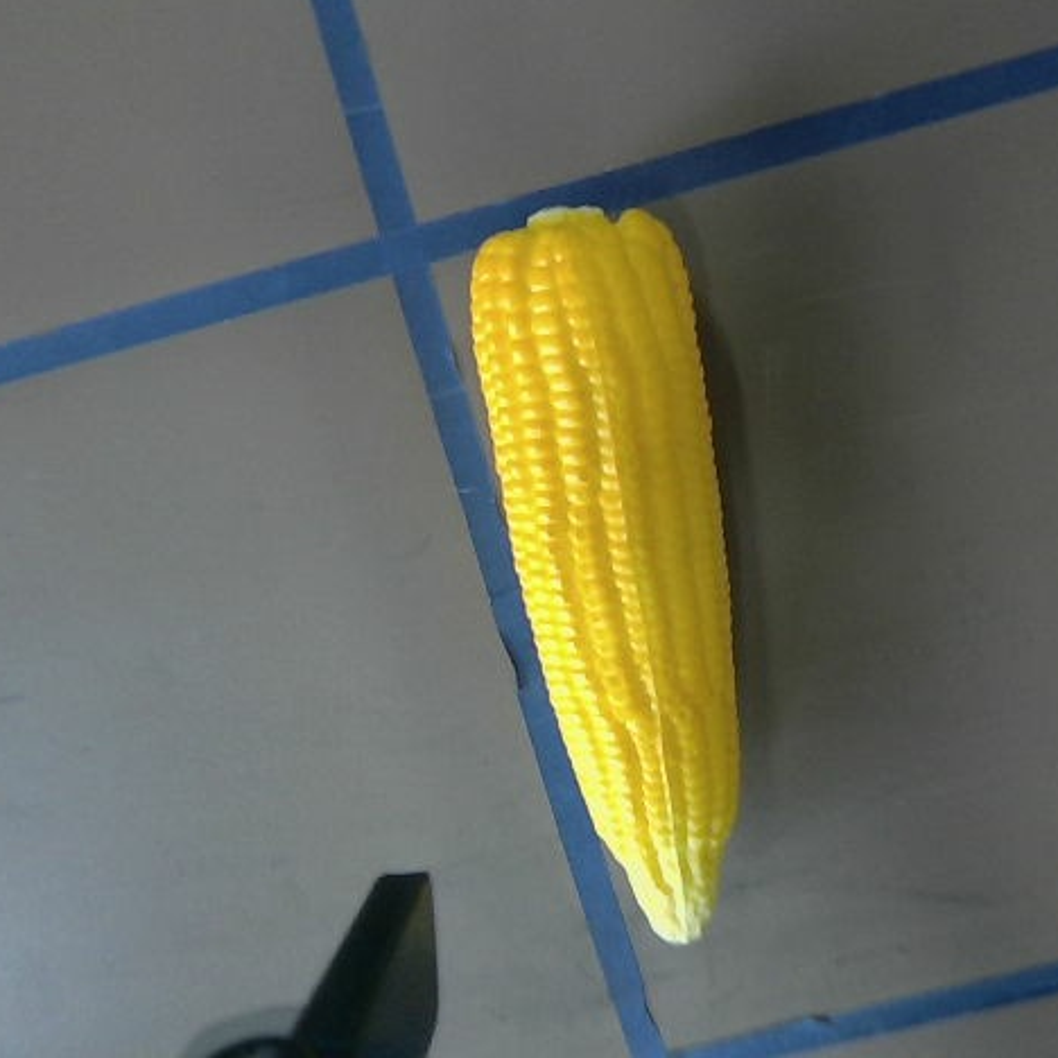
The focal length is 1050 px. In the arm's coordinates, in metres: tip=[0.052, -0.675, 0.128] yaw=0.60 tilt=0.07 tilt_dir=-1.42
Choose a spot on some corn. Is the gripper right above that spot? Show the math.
Corn: pixel (584, 335)
Going straight down, the gripper lands at: (727, 697)
Gap right in the picture ≈ -0.030 m
Gap up in the picture ≈ 0.085 m
Picture right, in the arm's axes = (cos(yaw), sin(yaw)) = (cos(0.60), sin(0.60)) = (0.825, 0.565)
Picture up, in the arm's axes = (-sin(yaw), cos(yaw)) = (-0.565, 0.825)
Move = gap right × picture right + gap up × picture up = -0.030 × (0.825, 0.565) + 0.085 × (-0.565, 0.825) = (-0.073, 0.053) m
Target = tip + move = (0.052, -0.675) + (-0.073, 0.053) = (-0.021, -0.622) m
Distance to move = √((-0.073)² + 0.053²) = 0.090 m
Lined up (within 0.02 m)? 0.090 ≥ 0.02, so no
